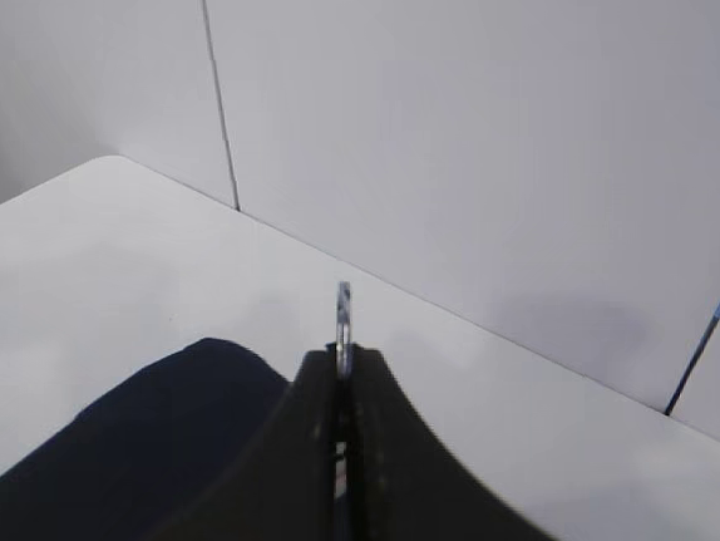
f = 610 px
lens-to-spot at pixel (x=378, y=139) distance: 0.44 meters
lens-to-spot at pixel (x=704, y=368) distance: 0.38 meters
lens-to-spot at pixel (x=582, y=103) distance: 0.33 meters
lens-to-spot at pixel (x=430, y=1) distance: 0.35 meters
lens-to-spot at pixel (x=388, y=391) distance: 0.10 meters
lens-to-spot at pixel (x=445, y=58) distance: 0.37 meters
